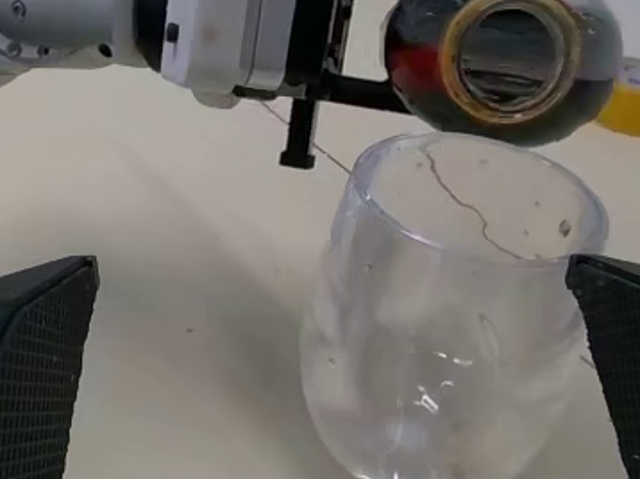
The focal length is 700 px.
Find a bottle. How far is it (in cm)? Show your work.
Position in the image: (458, 49)
Edges: (386, 24), (618, 69)
Apparent size = √((618 − 386)² + (69 − 24)²) = 236 px
Physical size ≈ 6.7 cm
Distance = focal length × physical size / apparent size = 700 × 6.7 / 236 = 19.9 cm
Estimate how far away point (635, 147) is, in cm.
56.8
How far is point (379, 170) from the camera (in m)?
0.183
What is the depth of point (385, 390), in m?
0.174
